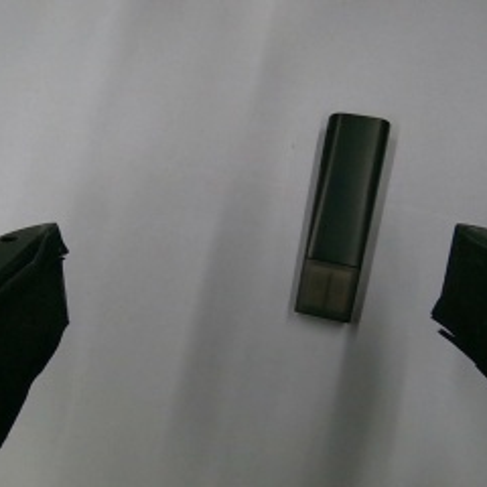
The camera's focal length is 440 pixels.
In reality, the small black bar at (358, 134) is 1.6 centimeters wide.
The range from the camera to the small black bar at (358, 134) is 13.1 centimeters.
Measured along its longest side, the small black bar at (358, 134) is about 6.1 centimeters.
